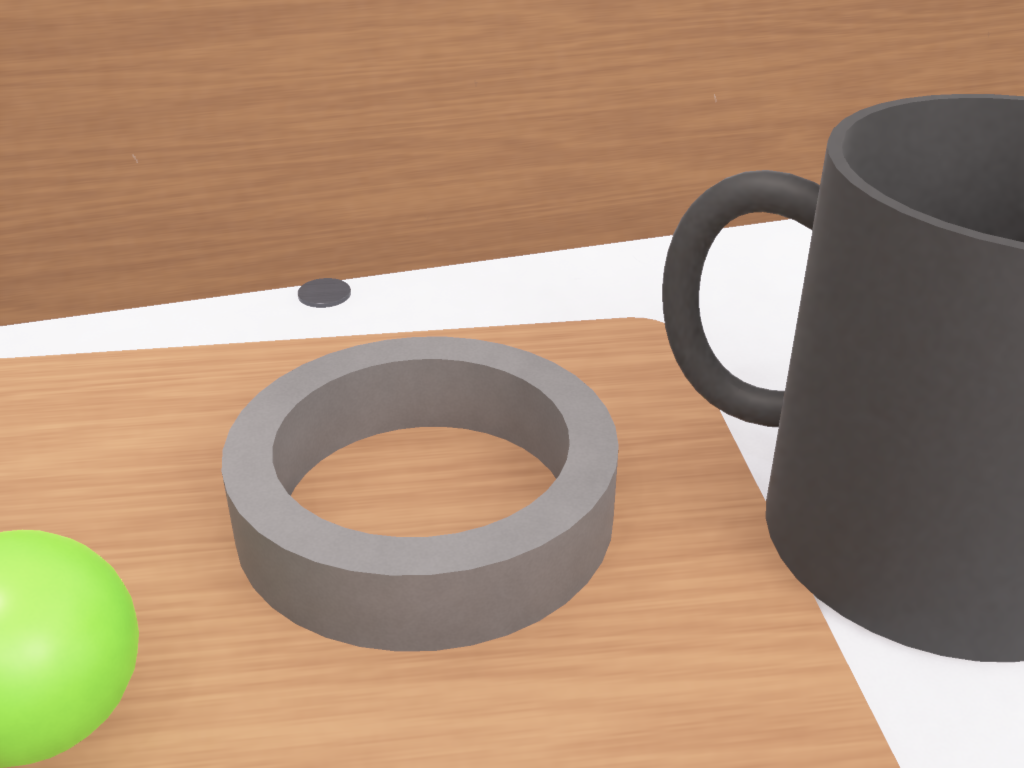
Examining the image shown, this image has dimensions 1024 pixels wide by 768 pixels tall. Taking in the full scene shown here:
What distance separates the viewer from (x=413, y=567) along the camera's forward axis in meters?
0.238

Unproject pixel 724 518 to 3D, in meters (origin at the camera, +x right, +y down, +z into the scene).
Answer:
(0.057, 0.036, 0.289)

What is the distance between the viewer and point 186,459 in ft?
1.016

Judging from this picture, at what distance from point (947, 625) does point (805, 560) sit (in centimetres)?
3.5

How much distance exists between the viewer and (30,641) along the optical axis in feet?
0.657

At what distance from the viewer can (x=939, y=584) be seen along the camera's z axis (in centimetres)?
23.9

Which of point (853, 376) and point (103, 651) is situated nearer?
point (103, 651)

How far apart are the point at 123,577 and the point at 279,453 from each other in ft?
0.160

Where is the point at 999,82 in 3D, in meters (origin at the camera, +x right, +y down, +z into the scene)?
(0.369, -0.228, 0.817)

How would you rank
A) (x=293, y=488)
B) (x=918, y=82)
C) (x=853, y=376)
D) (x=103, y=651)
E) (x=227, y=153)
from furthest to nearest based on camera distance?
(x=918, y=82), (x=227, y=153), (x=293, y=488), (x=853, y=376), (x=103, y=651)

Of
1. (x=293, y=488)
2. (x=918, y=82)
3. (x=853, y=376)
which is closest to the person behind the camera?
(x=853, y=376)

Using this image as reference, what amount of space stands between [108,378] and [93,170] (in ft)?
1.185

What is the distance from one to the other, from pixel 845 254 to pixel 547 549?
0.301ft

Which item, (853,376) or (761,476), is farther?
(761,476)

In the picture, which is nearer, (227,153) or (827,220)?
(827,220)

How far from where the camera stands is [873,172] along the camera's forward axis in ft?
0.868

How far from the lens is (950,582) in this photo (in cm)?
23.7

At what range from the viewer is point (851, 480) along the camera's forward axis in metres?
0.242

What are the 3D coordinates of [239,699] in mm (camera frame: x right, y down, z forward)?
(-60, 70, 238)

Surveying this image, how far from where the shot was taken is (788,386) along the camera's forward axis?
0.870 ft

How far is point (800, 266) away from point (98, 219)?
0.455 m

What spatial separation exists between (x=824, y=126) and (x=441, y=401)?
22.47 inches

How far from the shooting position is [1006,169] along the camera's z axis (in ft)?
0.887
